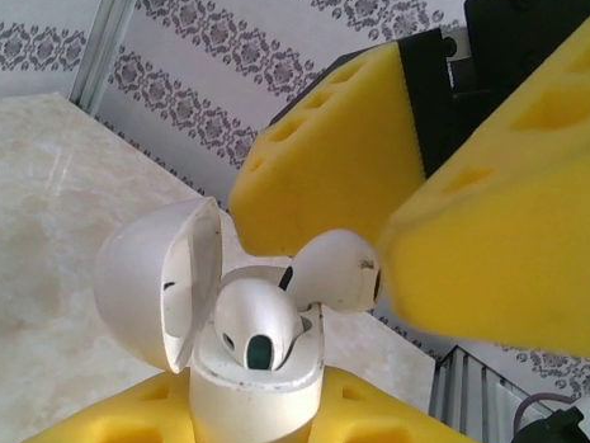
**Depth estimate for the white charging case at (x=250, y=430), please. [cm] A rough figure will do. Number only.**
7

**Taking pixel (x=149, y=306) as the reference, how far behind it is the marble table at (x=3, y=202) in depth? [cm] A rough figure will do. Number only.**
43

**How far off is pixel (x=480, y=155) from whoever took this picture? [cm] A rough figure will do. Number only.**
7

**How far off is pixel (x=133, y=132) from whoever took this picture? [cm] A rough figure will do. Number only.**
84

**Depth order question: does pixel (x=239, y=81) come after pixel (x=425, y=395) going away from the camera? Answer yes or no.**
yes

**Estimate depth: pixel (x=538, y=298). [cm] A rough figure will do. Number only.**
6

**Has pixel (x=102, y=367) got more than 70 centimeters of space between it and the camera? Answer yes or no.**
no

**Taking depth into account, what's the distance between the marble table at (x=3, y=202) and the white charging case at (x=250, y=430)? [cm] A rough figure will do. Number only.**
53

